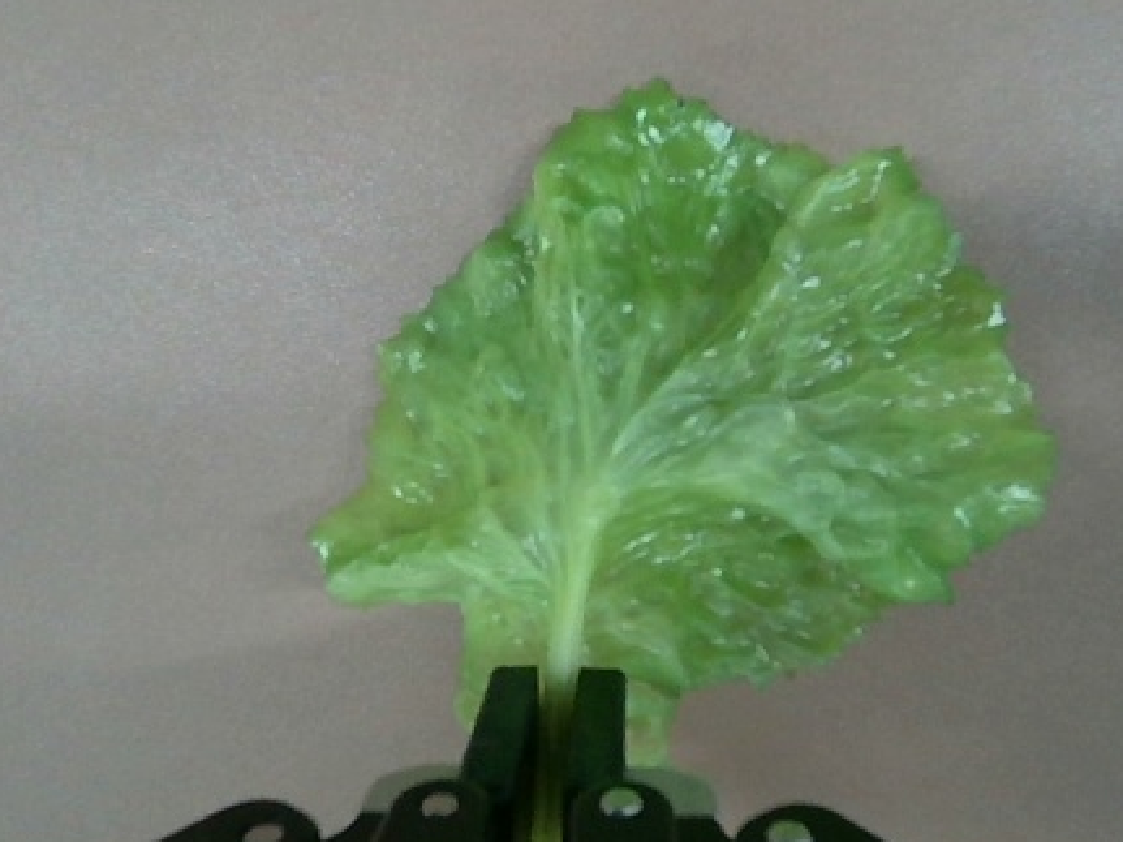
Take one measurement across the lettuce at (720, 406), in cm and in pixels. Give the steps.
Real size ≈ 12.2 cm
Edge pixels: (461, 683), (921, 193)
Size in the image = sqrt((921 - 461)^2 + (683 - 193)^2) = 672 px
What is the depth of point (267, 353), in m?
0.207
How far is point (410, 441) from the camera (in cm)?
18.1
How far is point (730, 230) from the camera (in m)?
0.179
